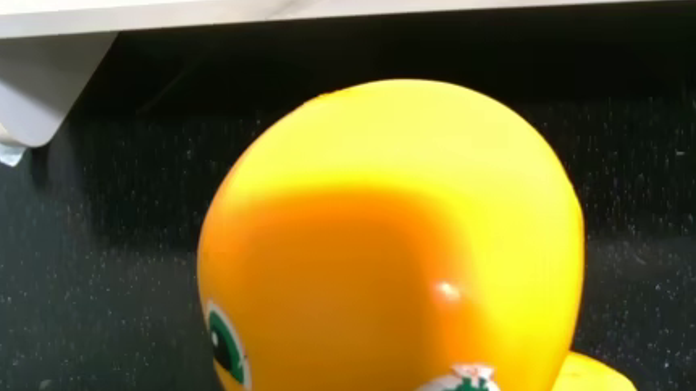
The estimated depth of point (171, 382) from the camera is 8 in.
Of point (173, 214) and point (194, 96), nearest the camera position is point (173, 214).
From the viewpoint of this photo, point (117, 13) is 9 in away.
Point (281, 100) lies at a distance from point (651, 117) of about 8 in.
